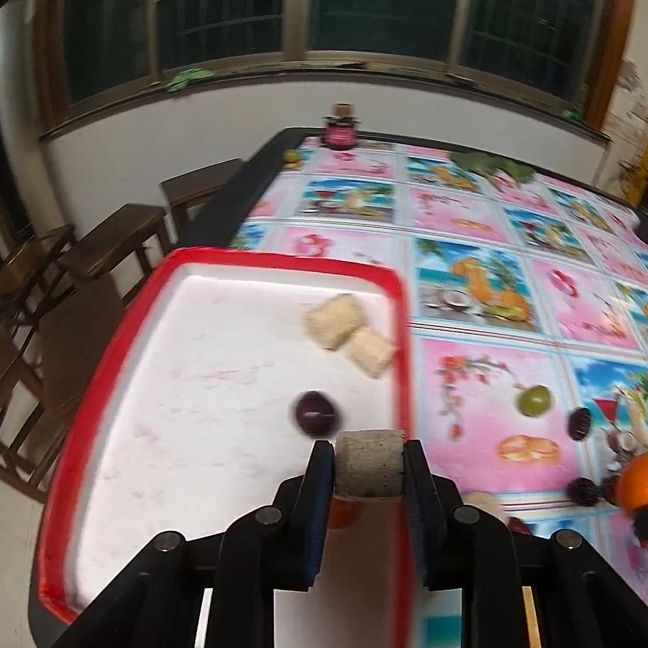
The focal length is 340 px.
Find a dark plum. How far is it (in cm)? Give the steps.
Pixel: (314, 412)
Opposite edges: (300, 429), (331, 403)
Apparent size = sqrt((331 - 300)^2 + (429 - 403)^2) = 40 px
Physical size: about 2.4 cm
Depth = focal length * physical size / apparent size = 340 * 2.4 / 40 = 20.4 cm
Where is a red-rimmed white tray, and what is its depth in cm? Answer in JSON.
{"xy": [161, 388], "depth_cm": 21.2}
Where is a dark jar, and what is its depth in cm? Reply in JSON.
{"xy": [341, 130], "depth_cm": 51.3}
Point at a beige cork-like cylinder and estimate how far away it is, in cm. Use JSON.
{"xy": [368, 464], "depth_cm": 11.5}
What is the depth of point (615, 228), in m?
0.509
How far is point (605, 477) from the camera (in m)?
0.208
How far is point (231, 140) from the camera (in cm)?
112.1
